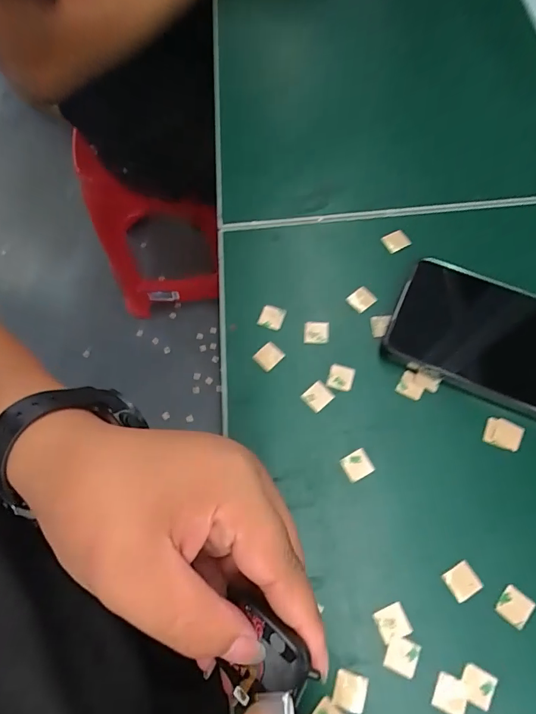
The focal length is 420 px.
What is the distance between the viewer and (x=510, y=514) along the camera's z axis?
244 millimetres

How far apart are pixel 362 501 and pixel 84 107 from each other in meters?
0.625

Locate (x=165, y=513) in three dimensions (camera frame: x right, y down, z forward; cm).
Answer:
(-3.9, 6.0, 16.2)

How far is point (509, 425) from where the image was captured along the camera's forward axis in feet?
0.856

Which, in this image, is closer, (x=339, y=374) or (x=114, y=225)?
(x=339, y=374)

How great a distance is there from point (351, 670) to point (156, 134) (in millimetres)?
608

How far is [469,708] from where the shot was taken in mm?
213

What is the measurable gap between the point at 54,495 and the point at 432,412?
0.702 feet

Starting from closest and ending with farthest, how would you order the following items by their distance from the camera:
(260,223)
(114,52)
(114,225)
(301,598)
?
(301,598)
(260,223)
(114,52)
(114,225)

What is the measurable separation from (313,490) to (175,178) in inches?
23.10

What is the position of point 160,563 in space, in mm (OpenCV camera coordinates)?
(-40, 77, 158)

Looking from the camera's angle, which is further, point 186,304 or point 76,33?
point 186,304

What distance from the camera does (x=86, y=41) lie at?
48.3 centimetres

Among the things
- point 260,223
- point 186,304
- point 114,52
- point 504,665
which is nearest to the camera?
point 504,665

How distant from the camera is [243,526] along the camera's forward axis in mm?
165

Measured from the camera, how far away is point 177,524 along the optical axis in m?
0.164

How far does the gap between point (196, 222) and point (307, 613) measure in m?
0.751

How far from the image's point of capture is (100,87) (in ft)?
1.737

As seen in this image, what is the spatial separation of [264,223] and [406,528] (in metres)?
0.232

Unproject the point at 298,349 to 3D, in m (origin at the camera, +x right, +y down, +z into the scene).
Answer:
(0.021, -0.005, 0.290)

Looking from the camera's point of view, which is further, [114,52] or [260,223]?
[114,52]

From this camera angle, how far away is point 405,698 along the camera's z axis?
0.707 ft

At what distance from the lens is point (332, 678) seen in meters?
0.220
